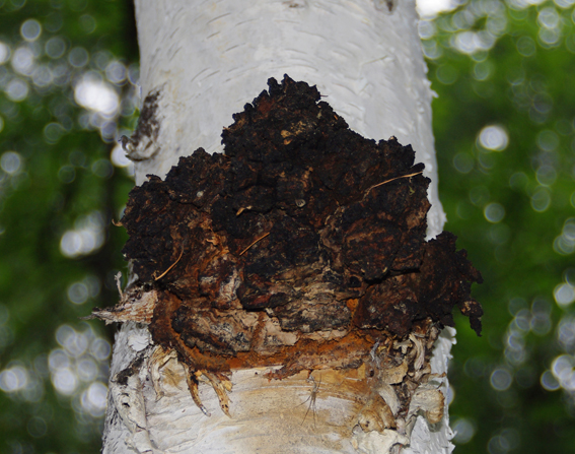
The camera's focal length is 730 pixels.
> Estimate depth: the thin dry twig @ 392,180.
50.7 cm
